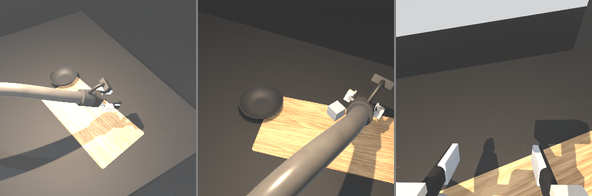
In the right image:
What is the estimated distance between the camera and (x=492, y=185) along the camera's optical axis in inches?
6.53

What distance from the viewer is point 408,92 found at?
36.4 cm

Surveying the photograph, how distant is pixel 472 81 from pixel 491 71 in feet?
0.211

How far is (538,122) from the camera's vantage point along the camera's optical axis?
216 millimetres

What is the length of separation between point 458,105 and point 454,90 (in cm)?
6.2

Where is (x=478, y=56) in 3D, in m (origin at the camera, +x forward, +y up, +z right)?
(2.394, 0.831, -0.305)

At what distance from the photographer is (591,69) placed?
286 millimetres

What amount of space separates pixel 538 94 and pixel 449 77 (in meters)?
0.275

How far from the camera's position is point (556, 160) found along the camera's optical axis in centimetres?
16.7

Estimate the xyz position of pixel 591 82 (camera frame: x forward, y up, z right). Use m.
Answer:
(0.257, 0.039, 0.236)

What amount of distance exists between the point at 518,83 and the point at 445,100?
7.56 inches

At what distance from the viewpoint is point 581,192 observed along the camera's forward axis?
6.4cm

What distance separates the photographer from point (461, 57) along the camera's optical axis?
2460 mm

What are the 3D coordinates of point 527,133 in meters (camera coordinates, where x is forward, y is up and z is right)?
(0.207, -0.065, 0.063)

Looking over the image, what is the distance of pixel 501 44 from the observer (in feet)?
8.439

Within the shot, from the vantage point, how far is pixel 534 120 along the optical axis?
0.221 metres

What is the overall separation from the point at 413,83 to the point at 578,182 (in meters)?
0.462
